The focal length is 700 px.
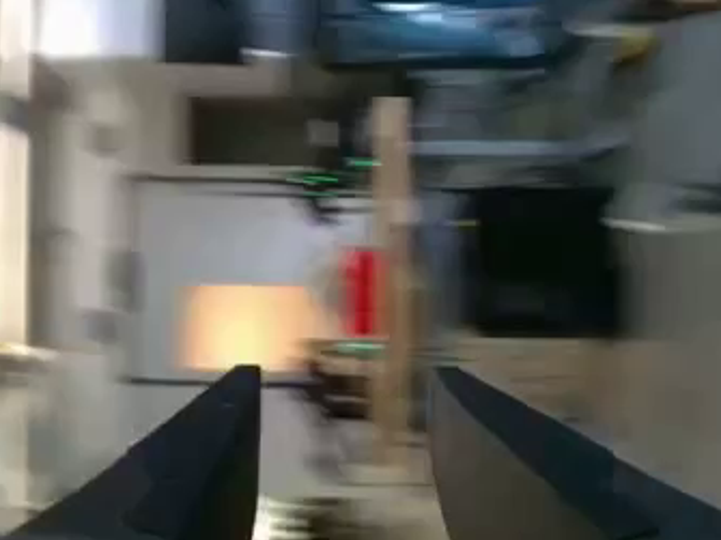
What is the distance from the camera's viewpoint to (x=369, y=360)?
231.3 cm

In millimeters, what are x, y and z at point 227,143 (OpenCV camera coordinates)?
(-825, -778, 4206)

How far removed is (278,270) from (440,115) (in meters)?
1.623

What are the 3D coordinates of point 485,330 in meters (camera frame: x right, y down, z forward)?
(0.370, 0.183, 2.177)

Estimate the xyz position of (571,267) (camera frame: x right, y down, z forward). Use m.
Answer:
(0.631, -0.007, 2.208)

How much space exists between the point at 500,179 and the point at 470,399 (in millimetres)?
2281

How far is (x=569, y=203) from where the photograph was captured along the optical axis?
2218mm

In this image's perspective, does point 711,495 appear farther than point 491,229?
No

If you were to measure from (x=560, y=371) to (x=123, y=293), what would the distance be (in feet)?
7.943

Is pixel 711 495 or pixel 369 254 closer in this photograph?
pixel 711 495

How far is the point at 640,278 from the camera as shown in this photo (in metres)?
2.136

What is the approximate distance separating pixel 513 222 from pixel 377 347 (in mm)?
564

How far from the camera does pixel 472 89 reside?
2828 millimetres

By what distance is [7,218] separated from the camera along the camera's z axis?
131.75 inches

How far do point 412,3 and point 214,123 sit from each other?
1.901 metres

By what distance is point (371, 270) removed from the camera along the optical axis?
7.457 feet

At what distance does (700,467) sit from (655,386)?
278 millimetres

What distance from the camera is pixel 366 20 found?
100.30 inches

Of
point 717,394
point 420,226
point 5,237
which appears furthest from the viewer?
point 5,237

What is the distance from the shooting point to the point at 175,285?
3.915 meters

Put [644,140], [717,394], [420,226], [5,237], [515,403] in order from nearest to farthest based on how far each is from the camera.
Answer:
[515,403] → [717,394] → [644,140] → [420,226] → [5,237]

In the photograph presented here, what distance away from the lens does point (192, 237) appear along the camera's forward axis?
395.0 cm
